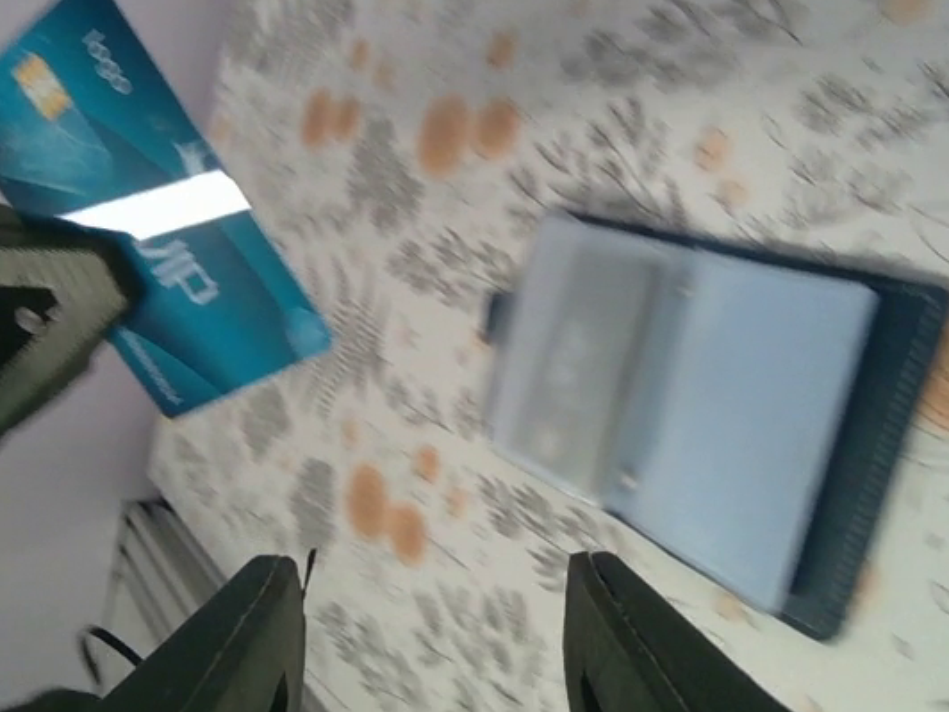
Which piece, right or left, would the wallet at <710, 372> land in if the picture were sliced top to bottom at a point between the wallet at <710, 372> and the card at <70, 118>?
right

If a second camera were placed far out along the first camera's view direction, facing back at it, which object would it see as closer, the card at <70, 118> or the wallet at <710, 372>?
the wallet

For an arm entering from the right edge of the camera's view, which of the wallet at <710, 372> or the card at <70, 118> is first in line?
the wallet

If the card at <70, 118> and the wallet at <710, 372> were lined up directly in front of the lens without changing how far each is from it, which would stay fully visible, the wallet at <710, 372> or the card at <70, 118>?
the card

